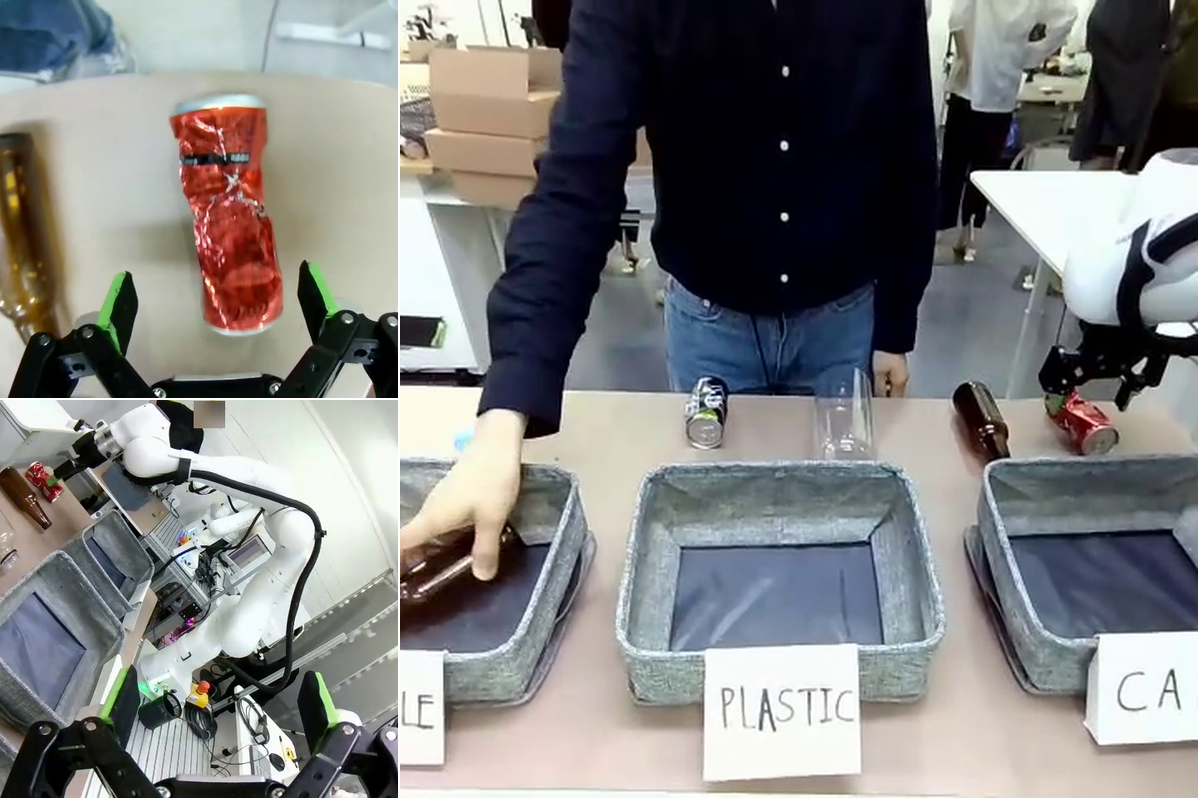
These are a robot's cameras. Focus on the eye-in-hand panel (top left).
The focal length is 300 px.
1. Give me the depth of the spot at [359, 151].
7 inches
2. What's the z-distance of the spot at [371, 102] from the camera?
7 inches
3. How far away does the red can @ [227, 224] sit from the point where this was shot?
6 inches
4. How distant is the spot at [365, 275] from the brown bottle @ [7, 224]?
10 inches
5. What's the range from the camera to the brown bottle @ [7, 224]?
6 inches
6. What depth would a depth sensor at the camera report for the spot at [365, 275]?
8 inches
7. Let me check the distance from the spot at [188, 316] to the red can @ [227, 224].
4 inches
